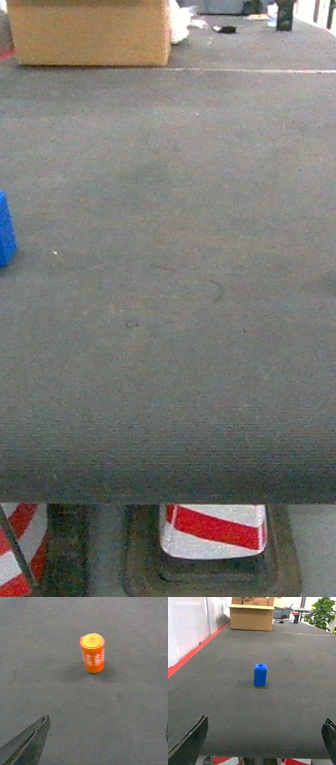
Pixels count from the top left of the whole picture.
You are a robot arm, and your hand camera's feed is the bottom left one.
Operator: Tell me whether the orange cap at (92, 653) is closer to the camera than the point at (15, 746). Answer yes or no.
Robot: No.
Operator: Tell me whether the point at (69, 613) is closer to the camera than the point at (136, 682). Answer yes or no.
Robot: No.
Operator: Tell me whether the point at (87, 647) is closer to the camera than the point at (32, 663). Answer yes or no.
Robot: Yes.
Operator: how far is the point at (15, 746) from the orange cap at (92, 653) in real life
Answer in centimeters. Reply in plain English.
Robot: Straight-line distance, the orange cap at (92, 653) to the point at (15, 746): 20.8 centimeters.
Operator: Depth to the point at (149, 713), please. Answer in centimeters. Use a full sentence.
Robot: Along the camera's viewing axis, the point at (149, 713) is 25.4 centimeters out.
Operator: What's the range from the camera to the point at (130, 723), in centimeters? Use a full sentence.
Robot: The range from the camera to the point at (130, 723) is 25.0 centimeters.
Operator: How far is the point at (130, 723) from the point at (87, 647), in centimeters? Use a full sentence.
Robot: The actual distance between the point at (130, 723) and the point at (87, 647) is close to 16.0 centimeters.
